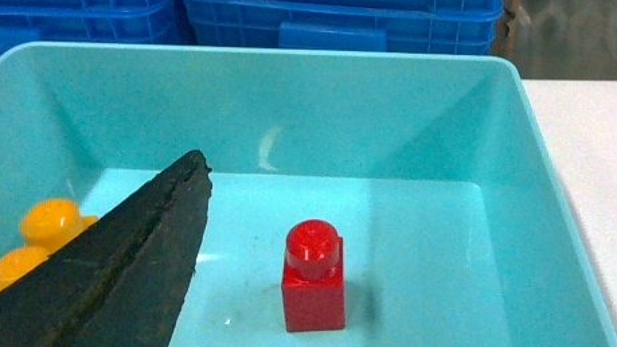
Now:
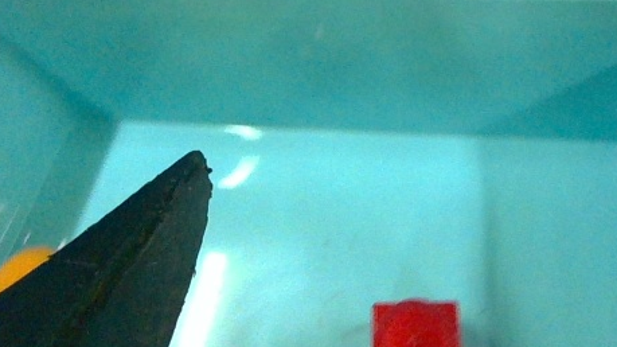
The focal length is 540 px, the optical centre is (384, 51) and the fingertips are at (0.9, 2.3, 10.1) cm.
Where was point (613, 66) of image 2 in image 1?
[446, 111]
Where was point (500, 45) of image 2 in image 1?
[378, 94]
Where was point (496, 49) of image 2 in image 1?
[375, 98]
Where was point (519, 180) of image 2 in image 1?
[395, 201]
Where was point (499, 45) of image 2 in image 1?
[377, 94]
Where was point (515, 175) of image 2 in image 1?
[393, 197]
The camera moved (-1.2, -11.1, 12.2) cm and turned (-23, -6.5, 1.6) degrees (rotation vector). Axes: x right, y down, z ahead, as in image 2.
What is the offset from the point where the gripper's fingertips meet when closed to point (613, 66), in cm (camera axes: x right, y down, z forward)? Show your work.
Match in image 1: (446, 111)
Lens distortion: small
Corrected for the turn = (446, 111) rotated by (23, 6.5, -1.6) degrees = (512, -115)
Shift in y = -115 - 66 = -181 px
Pixels from centre = -115 - 51 = -166 px
Depth = (focal length * move down - pixels from centre * move ahead) / shift = (540 * (-11.1) - (-166) * 12.2) / (-181) = (-5994 - (-2025.2)) / (-181) = -3968.8 / (-181) = 21.9 cm
Right of the camera = (x - centre x) * depth / focal length = (613 - 384) * 21.9 / 540 = 9.3 cm
Down from the camera = (y - centre y) * depth / focal length = (66 - 51) * 21.9 / 540 = 0.6 cm
From the fingertips = (right, down, depth) - fingertips = (9.3, 0.6, 21.9) - (0.9, 2.3, 10.1) = (8.4, -1.7, 11.8) cm
Between the fingers? no
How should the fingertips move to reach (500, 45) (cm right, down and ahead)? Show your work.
Match in image 1: (378, 94)
Lens distortion: small
Corrected for the turn = (378, 94) rotated by (23, 6.5, -1.6) degrees = (440, -130)
Shift in y = -130 - 45 = -175 px
Pixels from centre = -130 - 51 = -181 px
Depth = (focal length * move down - pixels from centre * move ahead) / shift = (540 * (-11.1) - (-181) * 12.2) / (-175) = (-5994 - (-2208.2)) / (-175) = -3785.8 / (-175) = 21.6 cm
Right of the camera = (x - centre x) * depth / focal length = (500 - 384) * 21.6 / 540 = 4.6 cm
Down from the camera = (y - centre y) * depth / focal length = (45 - 51) * 21.6 / 540 = -0.2 cm
From the fingertips = (right, down, depth) - fingertips = (4.6, -0.2, 21.6) - (0.9, 2.3, 10.1) = (3.7, -2.5, 11.5) cm
Between the fingers? no
